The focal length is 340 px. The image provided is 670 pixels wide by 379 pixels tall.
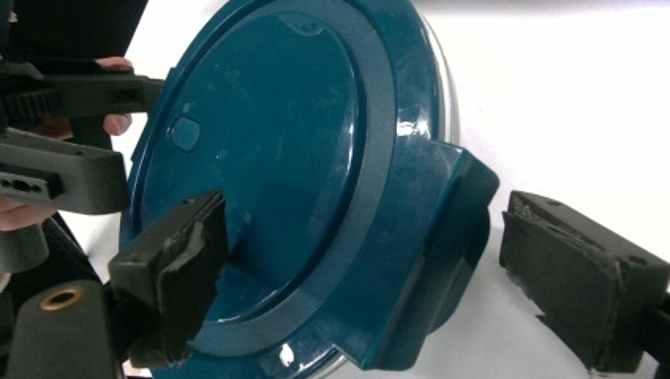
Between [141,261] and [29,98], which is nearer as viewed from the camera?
[141,261]

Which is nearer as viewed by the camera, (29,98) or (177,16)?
(29,98)

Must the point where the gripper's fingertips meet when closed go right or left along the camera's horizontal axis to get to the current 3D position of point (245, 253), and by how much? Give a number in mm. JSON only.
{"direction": "left", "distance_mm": 31}

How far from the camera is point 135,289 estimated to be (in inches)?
2.43

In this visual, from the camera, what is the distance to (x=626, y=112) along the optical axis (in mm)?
111

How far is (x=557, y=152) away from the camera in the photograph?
12.0 centimetres

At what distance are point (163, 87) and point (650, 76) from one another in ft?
0.601

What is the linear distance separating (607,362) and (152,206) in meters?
0.145

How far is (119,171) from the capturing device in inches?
4.56

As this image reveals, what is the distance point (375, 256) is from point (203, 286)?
0.039 meters

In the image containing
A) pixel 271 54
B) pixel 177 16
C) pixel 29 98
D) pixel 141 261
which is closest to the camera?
pixel 141 261

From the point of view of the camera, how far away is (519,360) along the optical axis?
11.2 centimetres

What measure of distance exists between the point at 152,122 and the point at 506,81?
14.9 cm

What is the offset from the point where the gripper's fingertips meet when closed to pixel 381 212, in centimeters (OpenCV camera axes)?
(0.2, -0.1, -3.3)

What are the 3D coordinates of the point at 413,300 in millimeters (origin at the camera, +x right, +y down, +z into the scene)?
(17, 24, 75)

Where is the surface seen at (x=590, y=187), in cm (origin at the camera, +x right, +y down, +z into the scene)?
(8.4, -0.1, 11.2)

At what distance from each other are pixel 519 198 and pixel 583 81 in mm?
65

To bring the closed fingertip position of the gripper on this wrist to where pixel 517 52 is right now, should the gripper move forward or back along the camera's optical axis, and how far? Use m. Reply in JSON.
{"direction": "forward", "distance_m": 0.024}

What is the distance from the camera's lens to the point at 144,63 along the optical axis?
36.7cm

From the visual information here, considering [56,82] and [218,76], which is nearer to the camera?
[218,76]

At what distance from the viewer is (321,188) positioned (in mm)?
90

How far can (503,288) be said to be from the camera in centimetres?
12.0

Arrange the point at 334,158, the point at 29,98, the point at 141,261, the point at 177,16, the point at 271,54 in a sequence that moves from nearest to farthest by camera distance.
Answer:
the point at 141,261
the point at 334,158
the point at 271,54
the point at 29,98
the point at 177,16

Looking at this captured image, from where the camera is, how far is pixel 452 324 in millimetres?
127

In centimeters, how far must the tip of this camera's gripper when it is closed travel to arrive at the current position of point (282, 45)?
6.0

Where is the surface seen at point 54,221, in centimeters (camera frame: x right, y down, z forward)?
(-32.0, 3.7, 38.9)

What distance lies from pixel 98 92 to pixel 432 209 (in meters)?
0.181
